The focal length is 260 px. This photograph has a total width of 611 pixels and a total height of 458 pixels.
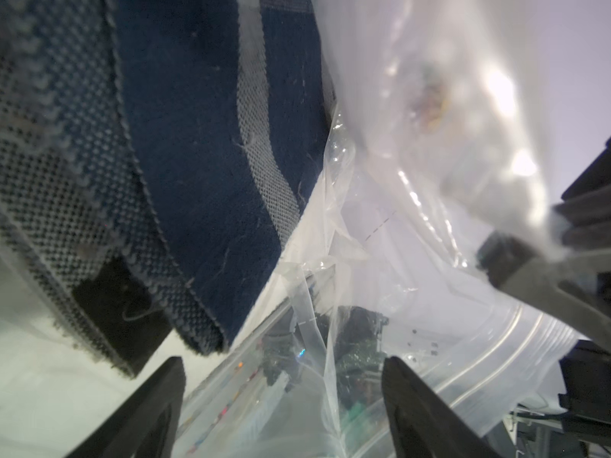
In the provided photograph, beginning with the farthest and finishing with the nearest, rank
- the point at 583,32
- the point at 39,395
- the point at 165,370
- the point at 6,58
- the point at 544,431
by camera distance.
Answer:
the point at 583,32 > the point at 544,431 > the point at 39,395 > the point at 165,370 > the point at 6,58

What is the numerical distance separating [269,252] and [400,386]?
80 mm

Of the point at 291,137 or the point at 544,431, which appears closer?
the point at 291,137

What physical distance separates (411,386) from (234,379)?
27.8 centimetres

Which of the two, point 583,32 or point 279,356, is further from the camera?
point 583,32

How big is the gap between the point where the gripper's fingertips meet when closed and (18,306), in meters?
0.140

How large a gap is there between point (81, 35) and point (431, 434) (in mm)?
132

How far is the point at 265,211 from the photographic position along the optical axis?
136 millimetres

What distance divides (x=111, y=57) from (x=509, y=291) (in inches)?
5.39

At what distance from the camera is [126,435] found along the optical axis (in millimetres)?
58

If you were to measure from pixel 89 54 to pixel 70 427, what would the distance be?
189 millimetres

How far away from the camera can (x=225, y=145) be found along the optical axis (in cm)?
10.7

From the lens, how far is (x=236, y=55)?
107mm

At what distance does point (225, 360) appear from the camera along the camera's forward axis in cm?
28.5

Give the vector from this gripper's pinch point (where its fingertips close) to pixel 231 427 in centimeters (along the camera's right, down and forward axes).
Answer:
(-8.2, 17.0, 20.4)

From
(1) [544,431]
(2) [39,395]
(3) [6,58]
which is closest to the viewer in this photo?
(3) [6,58]

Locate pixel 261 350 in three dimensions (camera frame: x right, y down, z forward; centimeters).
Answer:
(-6.4, 16.3, 36.9)

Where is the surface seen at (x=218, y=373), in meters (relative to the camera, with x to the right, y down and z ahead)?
(-0.095, 0.147, 0.276)

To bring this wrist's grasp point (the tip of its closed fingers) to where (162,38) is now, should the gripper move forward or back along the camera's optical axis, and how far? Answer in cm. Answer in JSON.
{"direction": "back", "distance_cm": 2.4}

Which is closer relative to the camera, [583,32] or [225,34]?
[225,34]

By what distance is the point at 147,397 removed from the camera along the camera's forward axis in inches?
2.66

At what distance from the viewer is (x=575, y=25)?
53.1 centimetres

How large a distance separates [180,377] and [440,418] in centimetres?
8.0

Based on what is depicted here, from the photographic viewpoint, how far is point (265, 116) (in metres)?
0.136

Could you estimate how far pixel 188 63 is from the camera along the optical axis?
83 mm

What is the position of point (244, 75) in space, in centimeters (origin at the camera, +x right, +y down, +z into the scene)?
(-2.8, -6.6, 11.5)

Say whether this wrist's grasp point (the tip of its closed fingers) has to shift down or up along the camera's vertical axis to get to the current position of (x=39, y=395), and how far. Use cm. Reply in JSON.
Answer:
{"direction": "down", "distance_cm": 3.4}
